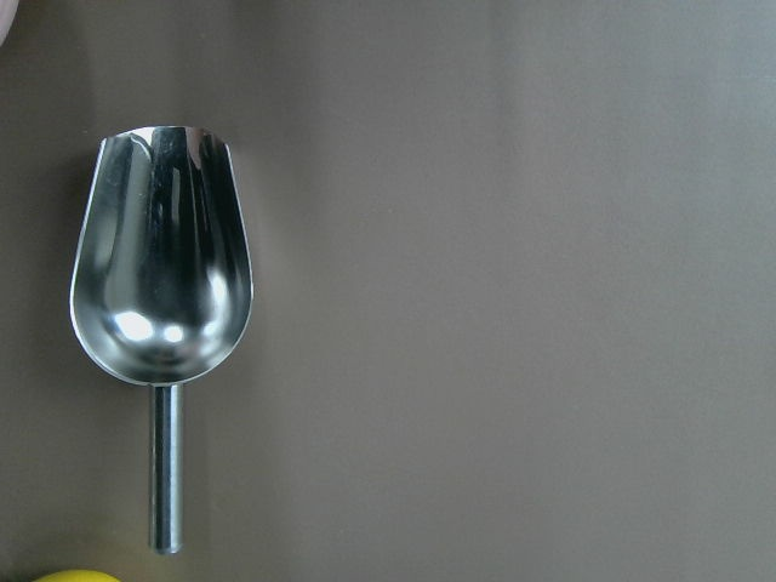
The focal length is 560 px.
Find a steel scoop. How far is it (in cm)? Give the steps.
Location: (161, 285)
Endpoints: (72, 321), (231, 351)
Apparent span = √((231 − 72)² + (351 − 321)²) = 162 px
Actual span ≈ 8.6 cm
Depth = focal length × actual span / apparent span = 560 × 8.6 / 162 = 29.7 cm
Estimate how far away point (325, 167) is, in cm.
34.6
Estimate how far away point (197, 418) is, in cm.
36.0
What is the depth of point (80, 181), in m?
0.333
